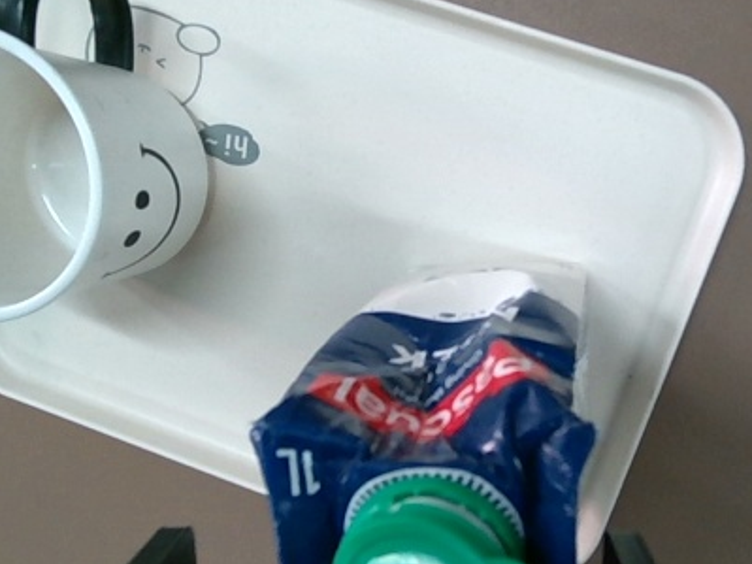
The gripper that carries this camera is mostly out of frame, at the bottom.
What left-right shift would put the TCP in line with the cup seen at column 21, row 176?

Just about 0.168 m to the left.

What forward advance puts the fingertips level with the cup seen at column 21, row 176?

Approximately 0.150 m.

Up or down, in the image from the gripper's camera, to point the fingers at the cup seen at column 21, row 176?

Shift up.

